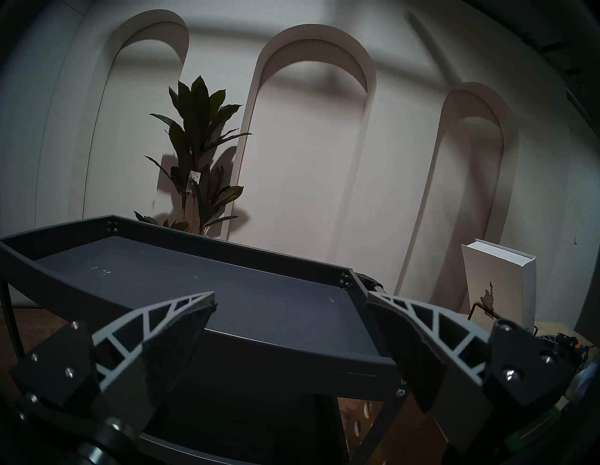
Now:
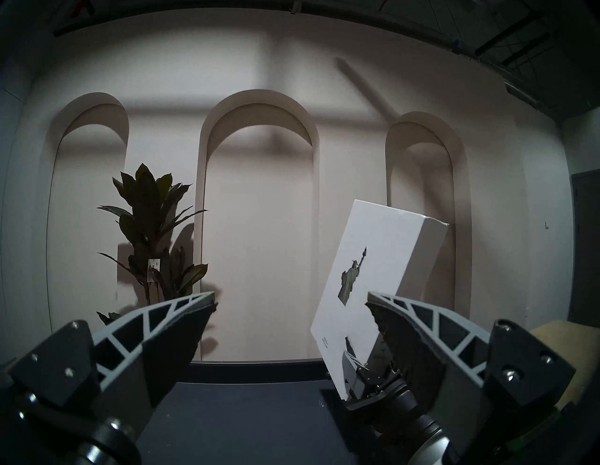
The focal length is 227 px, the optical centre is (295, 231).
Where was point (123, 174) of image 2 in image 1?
[180, 84]
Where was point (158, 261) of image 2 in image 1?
[198, 174]
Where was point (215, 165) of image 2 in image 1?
[266, 93]
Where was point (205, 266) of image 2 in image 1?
[241, 189]
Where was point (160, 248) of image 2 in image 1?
[202, 164]
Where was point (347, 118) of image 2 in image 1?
[409, 71]
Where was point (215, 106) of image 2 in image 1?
[276, 35]
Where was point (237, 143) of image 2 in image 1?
[292, 76]
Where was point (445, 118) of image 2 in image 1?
[506, 99]
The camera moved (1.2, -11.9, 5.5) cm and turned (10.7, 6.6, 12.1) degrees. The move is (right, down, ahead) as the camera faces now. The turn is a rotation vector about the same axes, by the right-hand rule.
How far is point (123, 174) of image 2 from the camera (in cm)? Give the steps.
In image 1: (180, 84)
Lens distortion: too large to triangulate
Depth by eye ≈ 100.0 cm
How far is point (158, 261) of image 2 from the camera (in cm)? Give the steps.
In image 1: (198, 174)
Lens distortion: too large to triangulate
Depth by eye ≈ 122.0 cm
